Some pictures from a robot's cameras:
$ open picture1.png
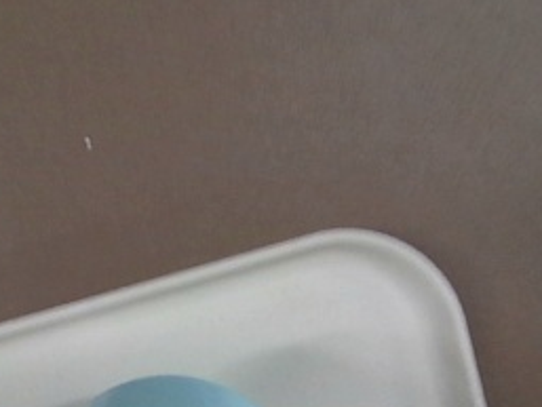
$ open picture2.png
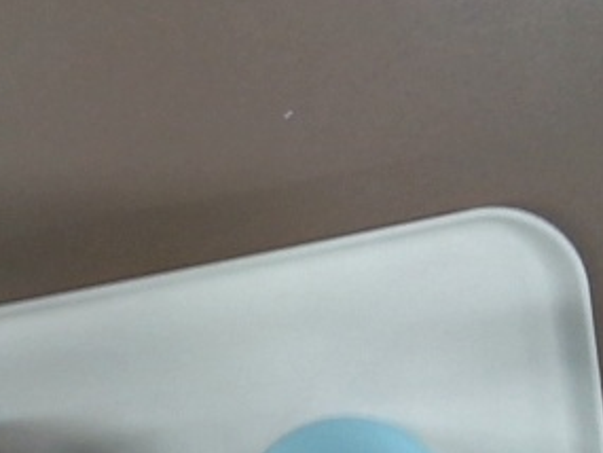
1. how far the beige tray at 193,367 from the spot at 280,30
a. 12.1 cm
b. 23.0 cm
a
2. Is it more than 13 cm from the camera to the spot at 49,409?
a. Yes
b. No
a
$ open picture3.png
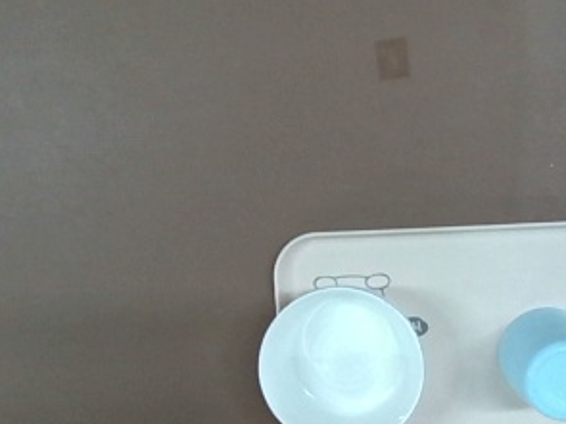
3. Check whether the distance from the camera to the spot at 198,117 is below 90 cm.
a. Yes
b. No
a
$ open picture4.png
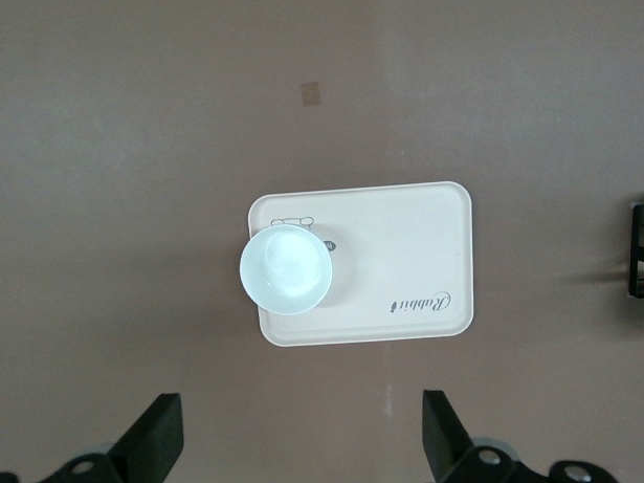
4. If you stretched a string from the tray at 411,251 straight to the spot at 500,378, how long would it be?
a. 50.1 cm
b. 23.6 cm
b
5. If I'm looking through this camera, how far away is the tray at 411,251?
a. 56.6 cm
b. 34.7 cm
a
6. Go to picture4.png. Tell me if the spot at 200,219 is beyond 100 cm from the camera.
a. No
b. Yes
a
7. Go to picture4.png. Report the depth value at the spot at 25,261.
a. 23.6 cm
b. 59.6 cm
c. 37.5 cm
b
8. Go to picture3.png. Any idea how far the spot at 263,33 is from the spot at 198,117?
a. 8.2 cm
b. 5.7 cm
a
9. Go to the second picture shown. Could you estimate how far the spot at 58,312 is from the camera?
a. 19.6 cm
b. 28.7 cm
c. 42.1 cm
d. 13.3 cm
b
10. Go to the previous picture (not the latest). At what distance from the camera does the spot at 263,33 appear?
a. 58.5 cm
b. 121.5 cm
a
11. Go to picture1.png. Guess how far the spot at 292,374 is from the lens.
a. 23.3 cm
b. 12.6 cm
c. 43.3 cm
a
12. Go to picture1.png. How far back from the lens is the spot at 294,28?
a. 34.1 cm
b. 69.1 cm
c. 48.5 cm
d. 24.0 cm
d
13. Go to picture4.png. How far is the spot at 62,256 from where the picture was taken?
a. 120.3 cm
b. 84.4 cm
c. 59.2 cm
c
